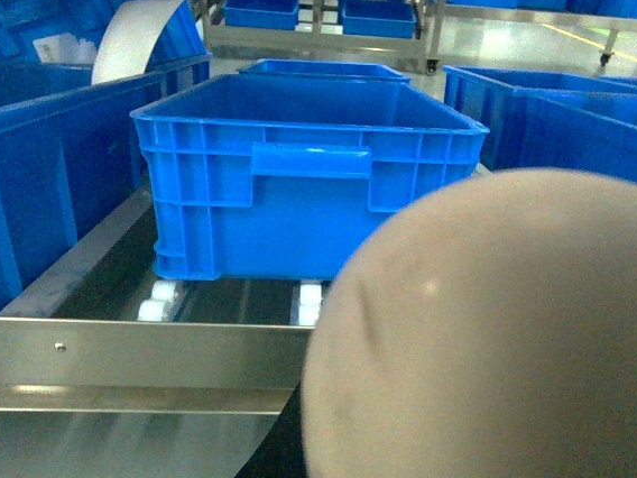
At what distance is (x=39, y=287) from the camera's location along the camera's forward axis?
1.342 ft

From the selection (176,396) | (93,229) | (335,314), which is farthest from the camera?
(93,229)

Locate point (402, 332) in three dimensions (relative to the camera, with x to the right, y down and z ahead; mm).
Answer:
(13, 14, 68)

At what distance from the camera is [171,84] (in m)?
0.763

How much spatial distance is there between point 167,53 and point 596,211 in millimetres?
963

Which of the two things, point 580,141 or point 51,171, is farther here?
point 580,141

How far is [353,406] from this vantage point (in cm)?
7.1

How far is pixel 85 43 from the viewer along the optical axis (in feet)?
2.532

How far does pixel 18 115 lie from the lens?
1.248ft

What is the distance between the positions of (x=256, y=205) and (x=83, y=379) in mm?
211

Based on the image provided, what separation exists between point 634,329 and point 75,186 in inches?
20.95

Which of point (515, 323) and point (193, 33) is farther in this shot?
point (193, 33)

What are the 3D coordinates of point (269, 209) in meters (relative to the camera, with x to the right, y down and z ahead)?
(-0.046, -0.028, 0.429)

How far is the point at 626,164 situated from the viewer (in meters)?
0.498

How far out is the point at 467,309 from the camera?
64 millimetres

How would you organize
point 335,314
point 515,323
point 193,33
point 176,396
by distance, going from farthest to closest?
point 193,33, point 176,396, point 335,314, point 515,323

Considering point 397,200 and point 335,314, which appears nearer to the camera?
point 335,314

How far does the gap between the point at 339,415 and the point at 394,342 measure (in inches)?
0.63

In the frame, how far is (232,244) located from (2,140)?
20.5 cm

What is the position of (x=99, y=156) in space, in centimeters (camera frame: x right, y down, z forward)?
(-25.7, -9.7, 53.6)

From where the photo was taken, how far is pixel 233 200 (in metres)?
0.423

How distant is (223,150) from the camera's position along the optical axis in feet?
1.301

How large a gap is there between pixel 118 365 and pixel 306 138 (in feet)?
0.820
